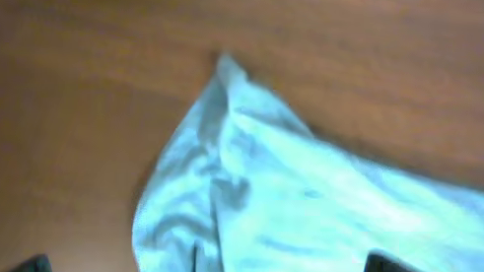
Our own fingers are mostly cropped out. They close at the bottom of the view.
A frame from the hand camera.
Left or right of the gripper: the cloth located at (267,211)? Right.
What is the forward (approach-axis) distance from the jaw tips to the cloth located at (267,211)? About 7in.
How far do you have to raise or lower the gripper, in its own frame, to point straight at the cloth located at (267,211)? 4in down.
